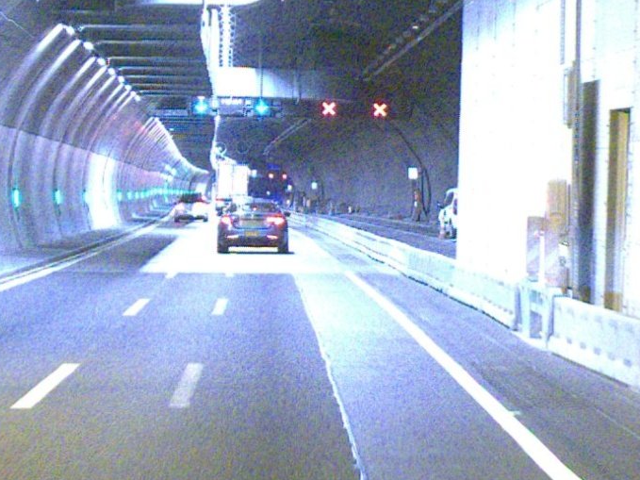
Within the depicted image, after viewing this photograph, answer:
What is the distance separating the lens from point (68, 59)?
75792mm

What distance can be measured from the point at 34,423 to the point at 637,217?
1443 centimetres

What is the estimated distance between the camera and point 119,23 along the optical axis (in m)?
74.5

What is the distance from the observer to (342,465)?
59.9 feet

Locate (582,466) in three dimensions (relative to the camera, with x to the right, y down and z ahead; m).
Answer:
(1.51, 1.29, 18.55)

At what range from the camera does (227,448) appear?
64.3ft

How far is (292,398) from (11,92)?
1728 inches

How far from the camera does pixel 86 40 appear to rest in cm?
7676

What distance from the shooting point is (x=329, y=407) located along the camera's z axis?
23467 millimetres

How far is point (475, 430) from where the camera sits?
841 inches

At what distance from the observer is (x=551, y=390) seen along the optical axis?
1019 inches

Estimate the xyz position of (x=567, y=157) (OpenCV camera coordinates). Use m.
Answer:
(3.36, -1.11, 43.79)

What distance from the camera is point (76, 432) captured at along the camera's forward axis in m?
20.5

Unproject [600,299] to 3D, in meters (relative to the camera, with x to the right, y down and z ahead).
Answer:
(2.66, 0.56, 30.59)
